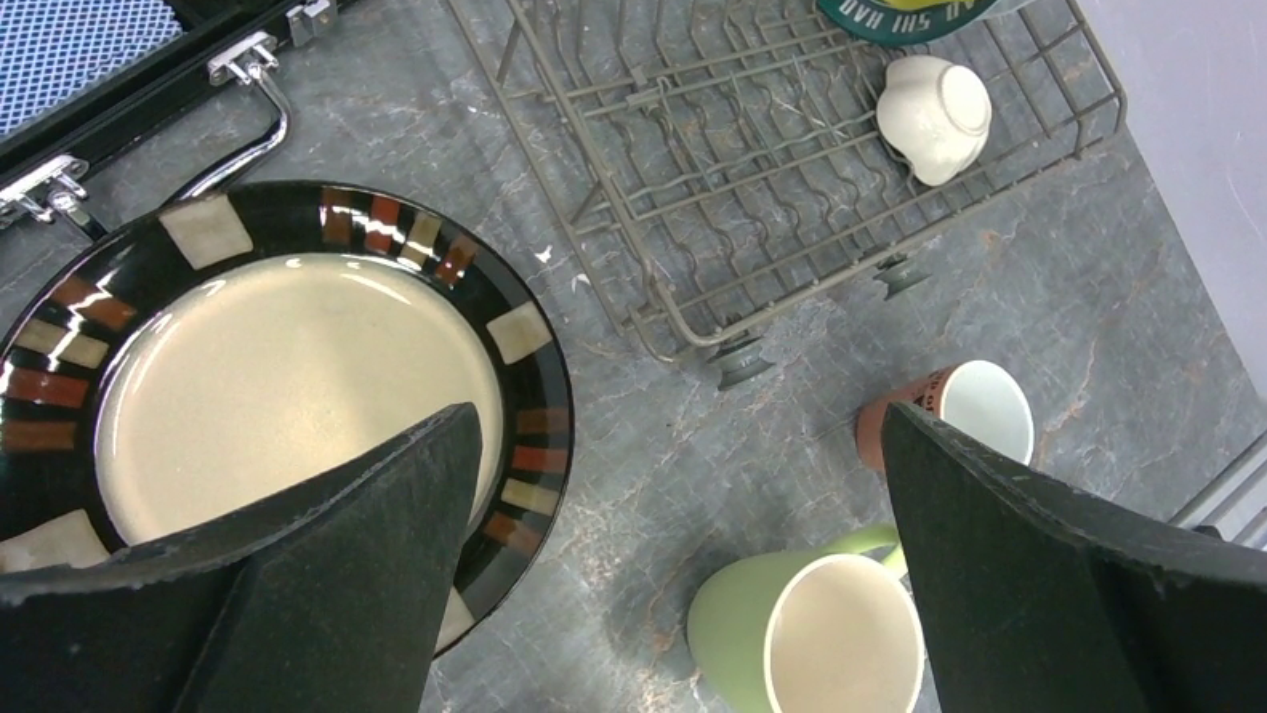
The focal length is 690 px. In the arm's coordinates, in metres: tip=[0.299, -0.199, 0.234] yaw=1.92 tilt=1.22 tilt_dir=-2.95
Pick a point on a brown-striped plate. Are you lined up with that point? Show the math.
Brown-striped plate: pixel (210, 239)
Where the gripper would land, going straight down: (514, 491)
Error right in the image ≈ -0.139 m
Error up in the image ≈ 0.103 m
Image right, in the arm's axes = (cos(yaw), sin(yaw)) = (cos(1.92), sin(1.92)) = (-0.342, 0.940)
Image up, in the arm's axes = (-sin(yaw), cos(yaw)) = (-0.940, -0.342)
Move = error right × image right + error up × image up = -0.139 × (-0.342, 0.940) + 0.103 × (-0.940, -0.342) = (-0.049, -0.166) m
Target = tip + move = (0.299, -0.199) + (-0.049, -0.166) = (0.250, -0.365) m
Distance to move = √((-0.049)² + (-0.166)²) = 0.173 m
Lined up (within 0.02 m)? 0.173 ≥ 0.02, so no
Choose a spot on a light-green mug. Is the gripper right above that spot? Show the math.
Light-green mug: pixel (804, 620)
Where the gripper would land, going straight down: (514, 491)
Error right in the image ≈ 0.154 m
Error up in the image ≈ -0.063 m
Image right, in the arm's axes = (cos(yaw), sin(yaw)) = (cos(1.92), sin(1.92)) = (-0.342, 0.940)
Image up, in the arm's axes = (-sin(yaw), cos(yaw)) = (-0.940, -0.342)
Move = error right × image right + error up × image up = 0.154 × (-0.342, 0.940) + (-0.063) × (-0.940, -0.342) = (0.007, 0.166) m
Target = tip + move = (0.299, -0.199) + (0.007, 0.166) = (0.306, -0.033) m
Distance to move = √(0.007² + 0.166²) = 0.166 m
Lined up (within 0.02 m)? 0.166 ≥ 0.02, so no
